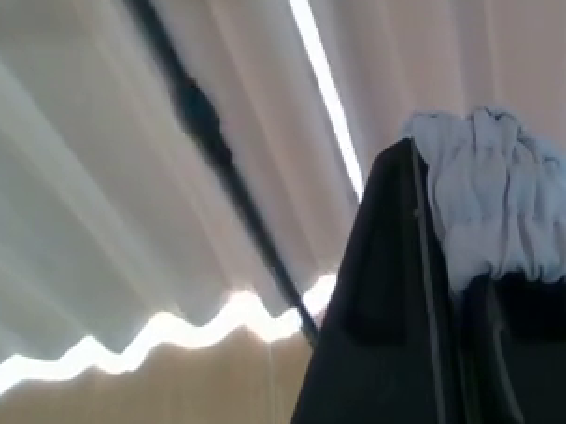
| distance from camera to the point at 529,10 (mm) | 821 |
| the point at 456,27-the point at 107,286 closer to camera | point at 456,27 |
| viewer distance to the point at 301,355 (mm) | 1298 |
